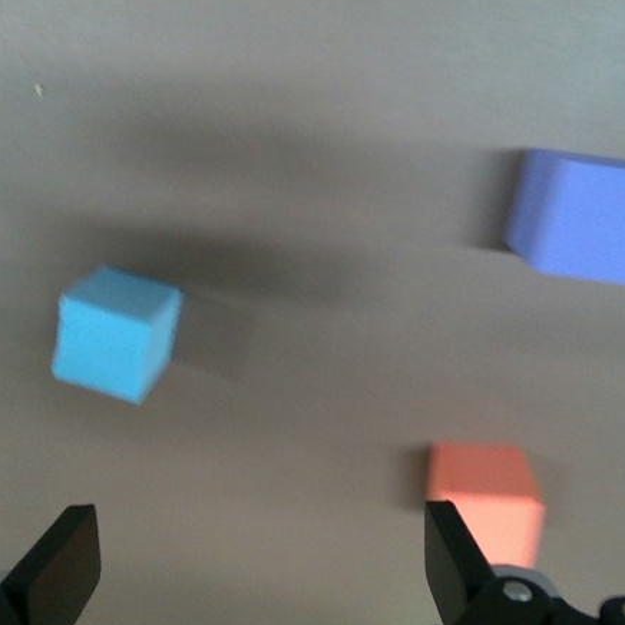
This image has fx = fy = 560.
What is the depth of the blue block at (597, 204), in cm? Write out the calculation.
Real span: about 6.2 cm
Endpoints: (578, 277), (610, 159)
Apparent span = sqrt((610 - 578)^2 + (277 - 159)^2) = 122 px
Depth = focal length * real span / apparent span = 560 * 6.2 / 122 = 28.5 cm
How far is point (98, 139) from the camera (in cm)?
36.5
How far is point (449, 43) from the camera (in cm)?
31.9
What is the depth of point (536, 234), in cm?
30.1
